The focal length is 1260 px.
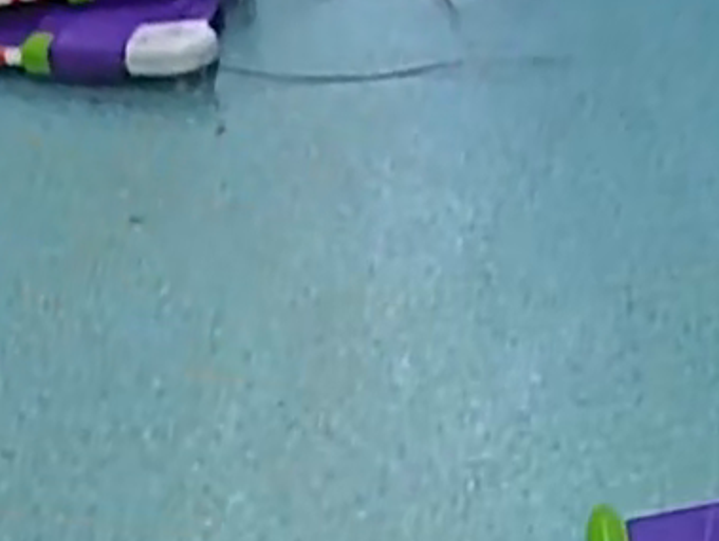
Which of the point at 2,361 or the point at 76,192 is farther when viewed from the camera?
the point at 76,192

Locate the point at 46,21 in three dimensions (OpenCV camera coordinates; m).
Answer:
(-0.114, -0.091, 0.469)

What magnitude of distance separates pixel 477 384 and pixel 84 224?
5.68 inches

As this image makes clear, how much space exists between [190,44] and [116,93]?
33mm

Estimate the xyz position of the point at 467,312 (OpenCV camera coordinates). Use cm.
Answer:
(3.1, 1.2, 36.2)

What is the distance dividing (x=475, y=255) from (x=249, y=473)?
0.10 meters

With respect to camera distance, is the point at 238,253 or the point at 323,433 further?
the point at 238,253

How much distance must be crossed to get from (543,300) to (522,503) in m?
0.07

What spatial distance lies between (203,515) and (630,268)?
0.14m

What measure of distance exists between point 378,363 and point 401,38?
15.5 cm

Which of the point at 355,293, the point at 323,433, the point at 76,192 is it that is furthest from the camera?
the point at 76,192

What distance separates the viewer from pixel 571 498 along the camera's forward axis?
0.31m

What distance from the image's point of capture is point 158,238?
399 millimetres

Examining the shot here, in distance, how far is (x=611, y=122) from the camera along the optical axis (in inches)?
16.41

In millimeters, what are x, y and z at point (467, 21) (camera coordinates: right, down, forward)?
(40, -92, 467)

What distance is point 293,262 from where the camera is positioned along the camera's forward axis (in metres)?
0.38

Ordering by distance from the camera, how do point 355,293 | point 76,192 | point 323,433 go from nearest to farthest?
1. point 323,433
2. point 355,293
3. point 76,192

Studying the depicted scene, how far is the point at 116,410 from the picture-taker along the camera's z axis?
35.0 cm

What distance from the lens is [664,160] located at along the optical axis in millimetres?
400

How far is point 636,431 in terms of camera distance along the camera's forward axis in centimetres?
32.7

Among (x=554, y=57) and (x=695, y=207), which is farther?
(x=554, y=57)

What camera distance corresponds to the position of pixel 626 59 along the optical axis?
0.44 m

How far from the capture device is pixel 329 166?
0.41 m
